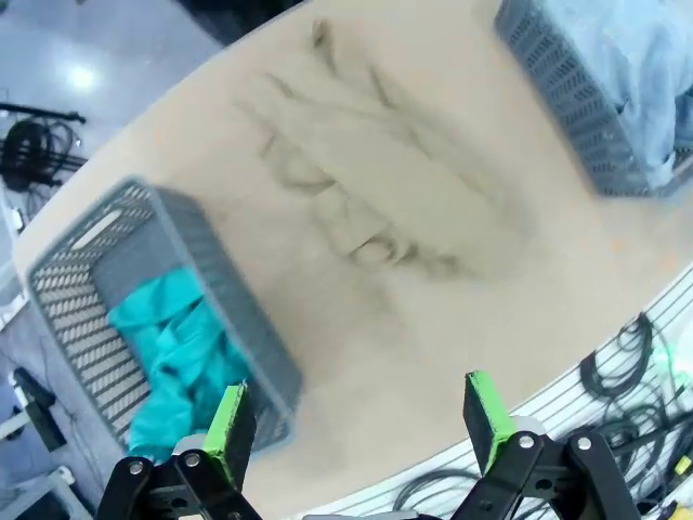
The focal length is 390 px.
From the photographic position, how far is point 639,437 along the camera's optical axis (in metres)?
0.566

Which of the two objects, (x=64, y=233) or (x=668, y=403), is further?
(x=668, y=403)

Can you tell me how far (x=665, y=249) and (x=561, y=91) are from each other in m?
0.283

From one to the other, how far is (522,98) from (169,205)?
0.426m

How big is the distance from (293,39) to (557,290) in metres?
0.457

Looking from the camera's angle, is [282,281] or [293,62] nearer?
[293,62]

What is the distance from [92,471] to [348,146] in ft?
6.816

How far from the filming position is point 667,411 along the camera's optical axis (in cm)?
57.3

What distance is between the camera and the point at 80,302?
425mm

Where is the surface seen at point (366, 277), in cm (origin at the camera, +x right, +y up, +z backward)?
(2.5, -1.9, -45.4)

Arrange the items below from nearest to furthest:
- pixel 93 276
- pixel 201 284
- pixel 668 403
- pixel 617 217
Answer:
pixel 201 284, pixel 617 217, pixel 93 276, pixel 668 403

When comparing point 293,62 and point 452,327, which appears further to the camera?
point 452,327

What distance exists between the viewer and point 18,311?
1437 millimetres

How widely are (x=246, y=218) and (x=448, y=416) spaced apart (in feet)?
1.164

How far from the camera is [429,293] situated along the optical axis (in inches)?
17.78

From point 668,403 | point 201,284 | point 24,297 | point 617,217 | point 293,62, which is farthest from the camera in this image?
point 24,297

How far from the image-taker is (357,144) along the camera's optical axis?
0.389m

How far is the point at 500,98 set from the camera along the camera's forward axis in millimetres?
427

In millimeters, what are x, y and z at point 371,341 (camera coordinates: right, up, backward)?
(32, -95, -460)

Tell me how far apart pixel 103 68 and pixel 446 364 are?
1739 millimetres

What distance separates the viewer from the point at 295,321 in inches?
18.24

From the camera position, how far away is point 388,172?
1.261 feet

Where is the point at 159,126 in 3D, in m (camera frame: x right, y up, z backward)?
(-0.242, 0.177, -0.451)
